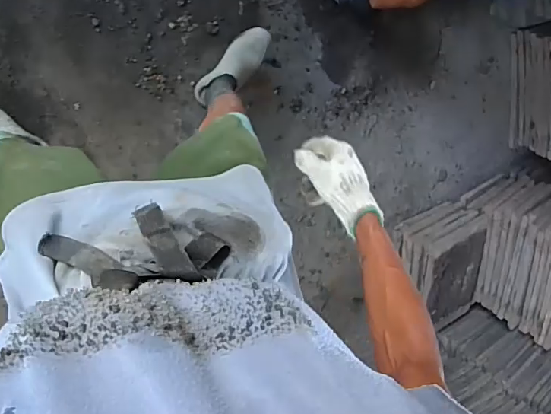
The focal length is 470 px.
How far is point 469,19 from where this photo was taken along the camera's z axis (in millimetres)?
1536

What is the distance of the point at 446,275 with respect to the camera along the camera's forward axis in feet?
5.282

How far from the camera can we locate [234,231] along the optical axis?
0.407 metres

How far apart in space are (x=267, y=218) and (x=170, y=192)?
0.326ft

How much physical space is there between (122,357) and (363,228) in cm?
38.6

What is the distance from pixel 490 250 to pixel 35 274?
1.649 meters

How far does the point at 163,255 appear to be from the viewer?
35.9 cm

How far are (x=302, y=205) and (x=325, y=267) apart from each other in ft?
0.744

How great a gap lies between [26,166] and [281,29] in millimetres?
946

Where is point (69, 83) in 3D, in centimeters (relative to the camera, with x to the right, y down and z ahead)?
(-50.8, -31.3, 106.3)

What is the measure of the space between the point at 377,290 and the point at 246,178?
19.5cm

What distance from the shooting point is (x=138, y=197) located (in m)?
0.450

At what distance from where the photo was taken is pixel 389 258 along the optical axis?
531mm

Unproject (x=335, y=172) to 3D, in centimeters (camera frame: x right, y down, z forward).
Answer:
(8.0, -4.3, 60.8)

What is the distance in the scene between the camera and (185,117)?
125.5 cm

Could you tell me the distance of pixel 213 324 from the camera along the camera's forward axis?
30.1 centimetres

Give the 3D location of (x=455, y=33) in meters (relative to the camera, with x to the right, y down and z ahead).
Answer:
(0.707, -0.594, 1.555)

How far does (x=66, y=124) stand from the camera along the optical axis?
109.5 centimetres
